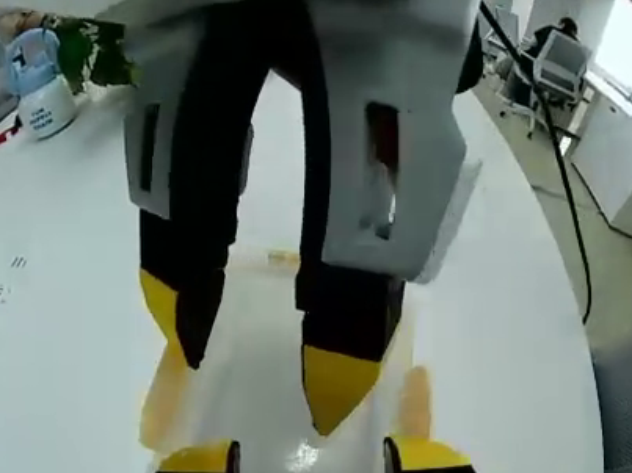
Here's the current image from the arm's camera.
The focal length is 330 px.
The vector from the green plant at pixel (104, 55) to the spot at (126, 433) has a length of 47.5 centimetres.
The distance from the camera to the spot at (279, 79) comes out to 55.4 centimetres.
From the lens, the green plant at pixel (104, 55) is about 35.4 centimetres away.
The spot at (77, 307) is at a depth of 22.6 centimetres.
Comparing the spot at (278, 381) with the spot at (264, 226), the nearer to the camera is the spot at (278, 381).
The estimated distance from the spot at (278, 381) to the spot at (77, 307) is 18.6 centimetres.
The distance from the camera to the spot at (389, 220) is 7.1 centimetres.
